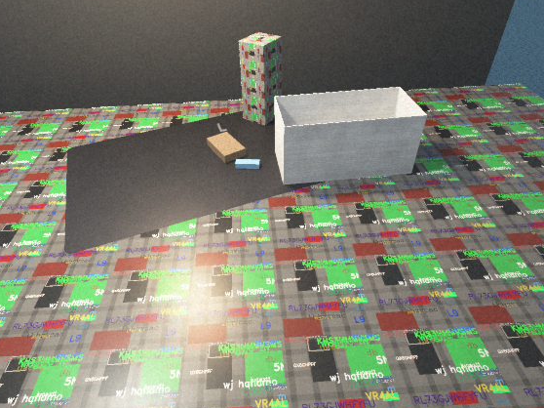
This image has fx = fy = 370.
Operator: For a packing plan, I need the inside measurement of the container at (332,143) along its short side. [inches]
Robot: 5.8 inches
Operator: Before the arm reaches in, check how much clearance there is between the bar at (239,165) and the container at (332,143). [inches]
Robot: 1.8 inches
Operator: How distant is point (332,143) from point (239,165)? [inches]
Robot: 9.7 inches
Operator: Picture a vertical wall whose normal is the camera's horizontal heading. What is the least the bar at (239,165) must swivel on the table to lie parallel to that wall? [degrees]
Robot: 3°
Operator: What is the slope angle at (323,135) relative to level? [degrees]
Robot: 90°
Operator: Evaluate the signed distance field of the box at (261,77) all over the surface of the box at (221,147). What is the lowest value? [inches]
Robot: 4.7 inches
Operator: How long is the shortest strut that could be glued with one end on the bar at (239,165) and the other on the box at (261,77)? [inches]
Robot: 7.8 inches
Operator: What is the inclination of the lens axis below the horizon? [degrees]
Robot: 42°
